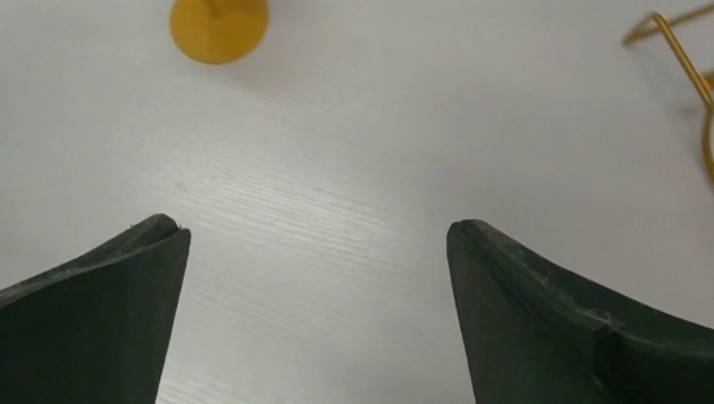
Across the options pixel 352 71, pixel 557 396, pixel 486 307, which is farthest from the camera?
pixel 352 71

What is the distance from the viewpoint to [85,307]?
3.72 inches

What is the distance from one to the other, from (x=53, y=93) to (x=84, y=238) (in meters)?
0.114

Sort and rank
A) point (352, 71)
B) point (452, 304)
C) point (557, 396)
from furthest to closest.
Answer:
point (352, 71) → point (452, 304) → point (557, 396)

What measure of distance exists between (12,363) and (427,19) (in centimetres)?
38.7

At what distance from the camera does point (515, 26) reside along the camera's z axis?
41.0 centimetres

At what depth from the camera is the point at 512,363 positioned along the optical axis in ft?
0.370

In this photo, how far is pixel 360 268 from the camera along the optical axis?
0.379 meters

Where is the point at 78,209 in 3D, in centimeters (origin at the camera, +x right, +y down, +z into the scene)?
(-19.6, 0.5, 38.7)

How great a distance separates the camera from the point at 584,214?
384mm

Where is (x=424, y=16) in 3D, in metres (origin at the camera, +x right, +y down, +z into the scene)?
(0.050, -0.137, 0.413)

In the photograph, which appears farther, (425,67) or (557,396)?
(425,67)

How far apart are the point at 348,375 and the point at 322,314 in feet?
0.136

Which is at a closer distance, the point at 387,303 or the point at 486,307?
the point at 486,307

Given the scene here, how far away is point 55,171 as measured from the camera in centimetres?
39.3

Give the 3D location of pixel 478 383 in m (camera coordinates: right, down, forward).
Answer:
(0.028, 0.043, 0.138)

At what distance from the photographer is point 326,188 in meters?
0.389

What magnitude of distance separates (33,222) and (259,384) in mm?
195

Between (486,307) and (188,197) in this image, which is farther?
(188,197)

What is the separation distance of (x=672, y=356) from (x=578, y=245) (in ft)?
1.098

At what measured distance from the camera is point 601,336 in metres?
0.079

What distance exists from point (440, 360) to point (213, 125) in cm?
22.1

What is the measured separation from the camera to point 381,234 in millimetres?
383
